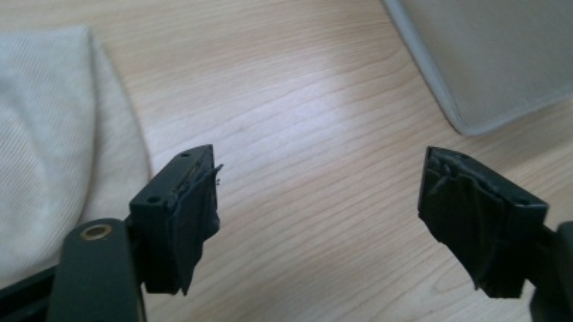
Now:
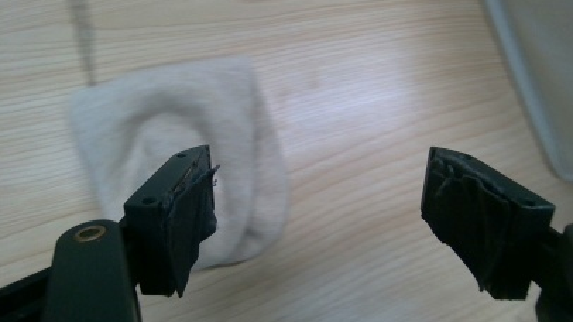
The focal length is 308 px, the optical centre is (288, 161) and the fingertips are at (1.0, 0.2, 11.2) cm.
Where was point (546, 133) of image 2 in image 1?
[440, 88]
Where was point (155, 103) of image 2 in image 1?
out of view
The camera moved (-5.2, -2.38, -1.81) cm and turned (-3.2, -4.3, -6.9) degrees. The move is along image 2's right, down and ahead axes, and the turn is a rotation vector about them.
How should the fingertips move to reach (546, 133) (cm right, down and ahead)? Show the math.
In image 1: (440, 88)
Lens distortion: small
With the camera's turn undone = (440, 88) rotated by (3.2, 4.3, 6.9) degrees = (482, 87)
Parallax in x = 482 - 546 = -64 px
Pixels from centre = 482 - 288 = 194 px
Depth = (focal length * move right - pixels from centre * move ahead) / parallax = (308 * (-5.2) - 194 * (-1.81)) / (-64) = (-1601.6 - (-351.14)) / (-64) = -1250.46 / (-64) = 19.5 cm
Right of the camera ~ 16.6 cm
Down from the camera ~ -1.8 cm
Offset = (right, down, depth) - fingertips = (16.6, -1.8, 19.5) - (1.0, 0.2, 11.2) = (15.6, -2.0, 8.3) cm
Between the fingers? no
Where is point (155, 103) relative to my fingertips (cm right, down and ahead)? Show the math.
In image 1: out of view, so can't triangulate
Estimated depth ~ 14.2 cm
Right of the camera = (x - centre x) * depth / focal length = (155 - 288) * 14.2 / 308 = -6.1 cm
Down from the camera = (y - centre y) * depth / focal length = (103 - 161) * 14.2 / 308 = -2.7 cm
Offset = (right, down, depth) - fingertips = (-6.1, -2.7, 14.2) - (1.0, 0.2, 11.2) = (-7.1, -2.9, 3.0) cm
Between the fingers? no
